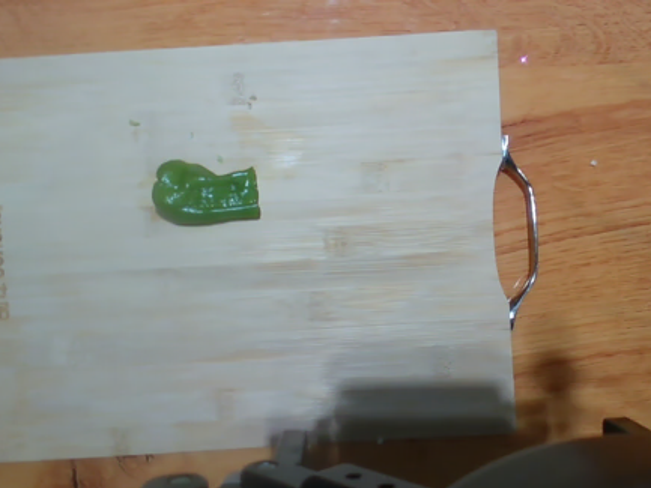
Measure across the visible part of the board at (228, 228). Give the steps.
Actual size ≈ 24.2 cm
Edge pixels: (218, 47), (242, 446)
Size in the image = √((242 - 218)² + (446 - 47)²) = 400 px
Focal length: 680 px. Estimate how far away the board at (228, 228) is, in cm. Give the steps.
Distance = focal length × actual size / size in the image = 680 × 24.2 / 400 = 41.1 cm
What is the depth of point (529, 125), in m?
0.423
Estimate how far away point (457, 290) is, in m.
0.411
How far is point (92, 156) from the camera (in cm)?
40.8
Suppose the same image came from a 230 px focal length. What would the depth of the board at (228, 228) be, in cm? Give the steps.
Distance = focal length × actual size / size in the image = 230 × 24.2 / 400 = 13.9 cm
